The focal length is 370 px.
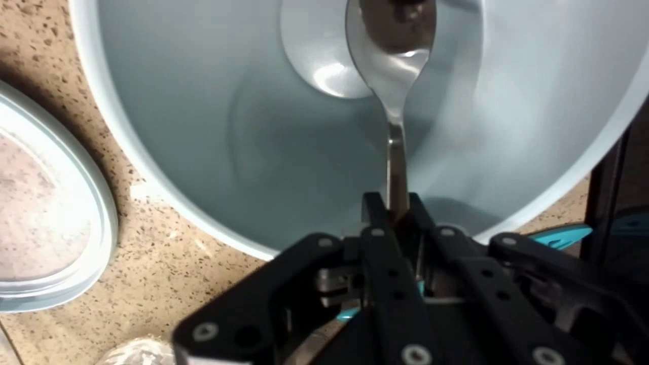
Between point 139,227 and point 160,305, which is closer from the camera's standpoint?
point 139,227

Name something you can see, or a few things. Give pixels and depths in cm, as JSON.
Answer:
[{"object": "spoon", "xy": [395, 101], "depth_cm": 16.0}]

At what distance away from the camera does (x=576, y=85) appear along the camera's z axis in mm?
145

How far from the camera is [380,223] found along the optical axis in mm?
138

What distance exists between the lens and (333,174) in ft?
0.65

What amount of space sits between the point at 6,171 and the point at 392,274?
244 mm

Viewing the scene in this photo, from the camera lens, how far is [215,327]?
85mm

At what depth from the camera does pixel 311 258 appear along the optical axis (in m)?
0.11

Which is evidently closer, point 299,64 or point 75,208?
point 299,64

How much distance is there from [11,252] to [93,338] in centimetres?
10.4

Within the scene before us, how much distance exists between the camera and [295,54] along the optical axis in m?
0.19

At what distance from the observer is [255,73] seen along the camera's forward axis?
180mm

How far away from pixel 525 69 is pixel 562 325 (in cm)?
11.1

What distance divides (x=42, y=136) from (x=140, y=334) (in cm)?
19.0

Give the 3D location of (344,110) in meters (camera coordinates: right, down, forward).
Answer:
(0.010, -0.040, 0.202)

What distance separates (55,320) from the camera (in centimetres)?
30.0

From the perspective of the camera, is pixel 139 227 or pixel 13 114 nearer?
pixel 13 114

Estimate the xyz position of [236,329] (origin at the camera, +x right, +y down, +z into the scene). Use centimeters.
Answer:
(-2.1, 3.3, 8.5)
